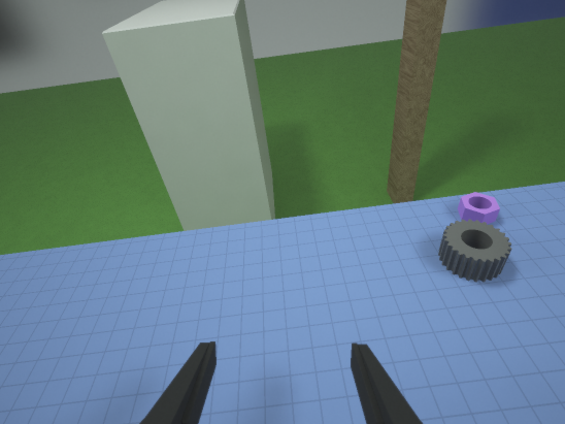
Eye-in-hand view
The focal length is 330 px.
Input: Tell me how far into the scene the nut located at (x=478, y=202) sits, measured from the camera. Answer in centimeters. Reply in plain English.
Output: The depth of the nut located at (x=478, y=202) is 20.6 cm.
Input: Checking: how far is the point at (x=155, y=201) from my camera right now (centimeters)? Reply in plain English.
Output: The depth of the point at (x=155, y=201) is 187.7 cm.
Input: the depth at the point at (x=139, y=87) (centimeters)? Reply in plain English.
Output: From the lens, the point at (x=139, y=87) is about 95.6 cm away.
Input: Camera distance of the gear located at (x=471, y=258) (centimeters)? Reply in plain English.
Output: The z-distance from the camera to the gear located at (x=471, y=258) is 16.1 cm.
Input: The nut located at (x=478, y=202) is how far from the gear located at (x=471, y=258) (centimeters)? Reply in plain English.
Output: A string stretched from the gear located at (x=471, y=258) to the nut located at (x=478, y=202) would measure 6.2 cm.
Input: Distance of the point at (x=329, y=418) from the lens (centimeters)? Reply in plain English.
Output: From where the picture was taken, the point at (x=329, y=418) is about 12.8 cm away.
